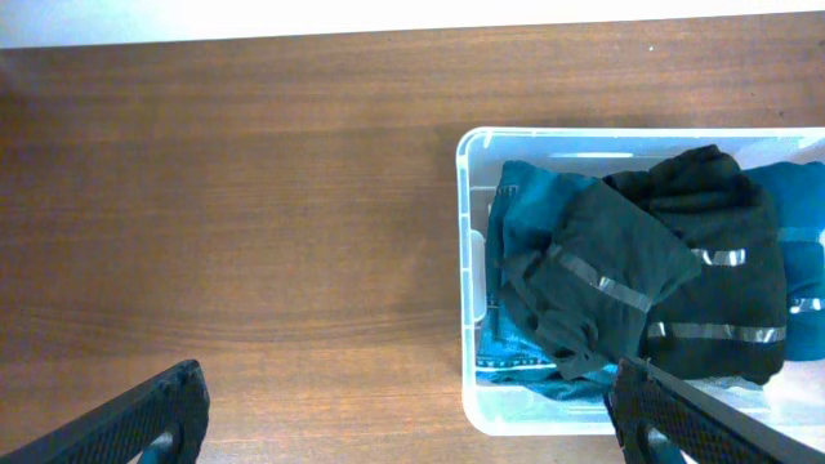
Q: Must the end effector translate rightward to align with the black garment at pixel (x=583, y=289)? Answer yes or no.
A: Yes
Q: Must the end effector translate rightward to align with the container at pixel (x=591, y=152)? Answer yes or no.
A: Yes
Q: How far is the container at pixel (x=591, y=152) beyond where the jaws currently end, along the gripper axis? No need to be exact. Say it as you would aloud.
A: Thirty-six centimetres
